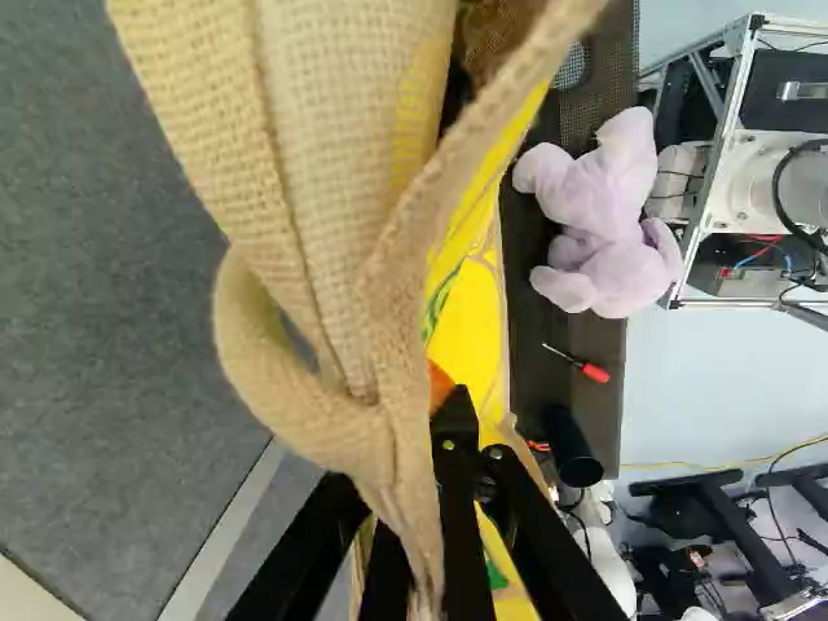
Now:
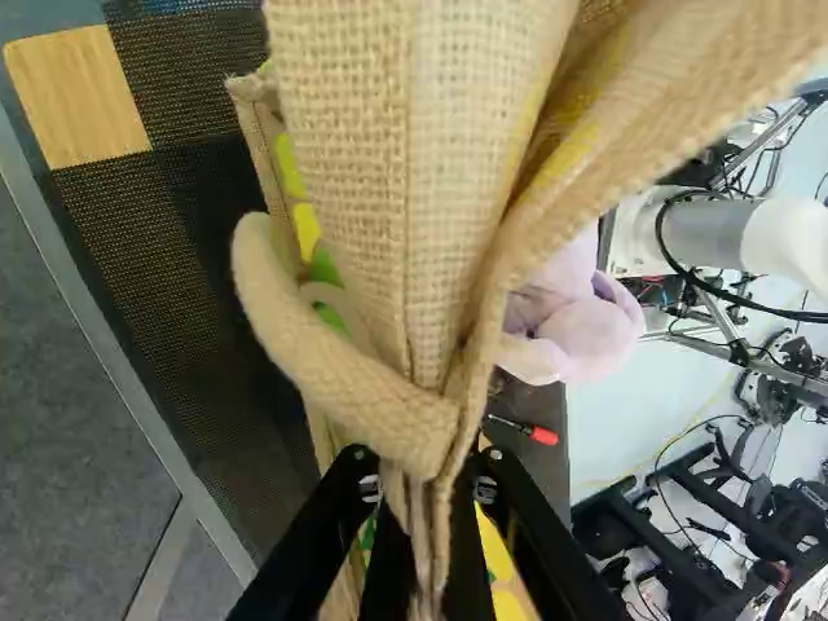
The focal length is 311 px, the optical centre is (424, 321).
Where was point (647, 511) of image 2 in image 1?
[749, 511]
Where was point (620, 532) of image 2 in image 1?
[703, 518]
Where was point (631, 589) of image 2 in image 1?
[711, 584]
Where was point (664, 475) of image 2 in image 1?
[780, 479]
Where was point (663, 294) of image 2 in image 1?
[786, 258]
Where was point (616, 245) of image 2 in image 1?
[716, 196]
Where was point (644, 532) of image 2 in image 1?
[736, 528]
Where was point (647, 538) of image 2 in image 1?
[737, 535]
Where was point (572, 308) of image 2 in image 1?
[610, 249]
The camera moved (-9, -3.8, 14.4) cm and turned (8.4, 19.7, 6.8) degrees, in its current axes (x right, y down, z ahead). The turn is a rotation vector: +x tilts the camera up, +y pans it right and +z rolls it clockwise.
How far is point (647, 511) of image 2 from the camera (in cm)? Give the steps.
In image 1: (749, 511)
Lens distortion: too large to triangulate
Depth ≈ 204.6 cm
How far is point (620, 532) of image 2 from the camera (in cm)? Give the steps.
In image 1: (703, 518)
Lens distortion: too large to triangulate
Depth ≈ 171.2 cm
